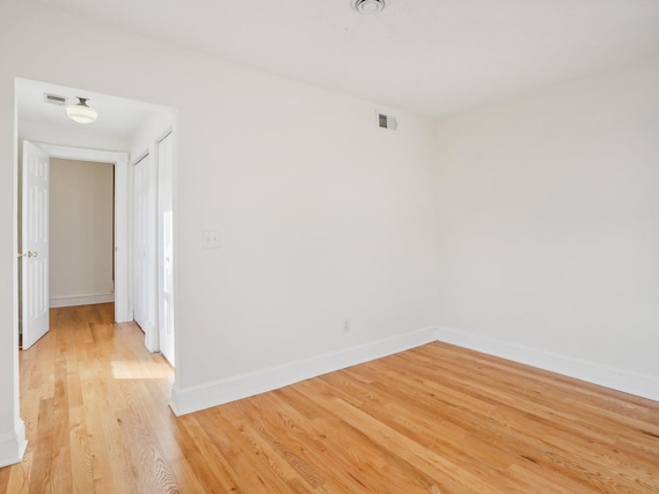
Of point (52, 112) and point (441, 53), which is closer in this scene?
point (441, 53)

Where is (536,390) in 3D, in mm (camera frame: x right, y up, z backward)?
(1602, -1110, -2839)

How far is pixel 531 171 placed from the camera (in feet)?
11.1

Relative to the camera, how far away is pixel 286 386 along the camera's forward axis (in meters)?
2.93

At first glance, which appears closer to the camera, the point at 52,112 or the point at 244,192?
the point at 244,192

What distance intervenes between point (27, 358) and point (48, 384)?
86 cm

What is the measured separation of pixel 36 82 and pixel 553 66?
3.45 meters

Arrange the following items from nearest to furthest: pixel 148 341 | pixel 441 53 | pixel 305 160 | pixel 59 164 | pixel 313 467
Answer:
pixel 313 467
pixel 441 53
pixel 305 160
pixel 148 341
pixel 59 164

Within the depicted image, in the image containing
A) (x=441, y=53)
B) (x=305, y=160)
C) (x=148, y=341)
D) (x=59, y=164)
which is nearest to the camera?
(x=441, y=53)

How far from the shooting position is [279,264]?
297 cm

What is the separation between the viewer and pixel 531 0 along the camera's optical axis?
2.01m

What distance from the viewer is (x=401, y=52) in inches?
101

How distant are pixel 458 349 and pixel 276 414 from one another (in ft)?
7.21

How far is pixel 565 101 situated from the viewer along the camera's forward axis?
3126 millimetres

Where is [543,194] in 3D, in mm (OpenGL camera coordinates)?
(1923, 467, -3296)

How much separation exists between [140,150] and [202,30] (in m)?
2.49

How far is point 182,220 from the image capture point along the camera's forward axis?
250cm

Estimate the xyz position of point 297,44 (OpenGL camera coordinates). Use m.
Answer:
(-0.22, 1.35, -2.45)

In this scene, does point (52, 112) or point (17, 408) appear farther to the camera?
point (52, 112)

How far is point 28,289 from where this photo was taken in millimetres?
3761

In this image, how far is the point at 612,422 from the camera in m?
2.35

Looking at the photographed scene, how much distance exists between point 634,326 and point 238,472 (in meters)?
2.99

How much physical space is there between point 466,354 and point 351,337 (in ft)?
4.03
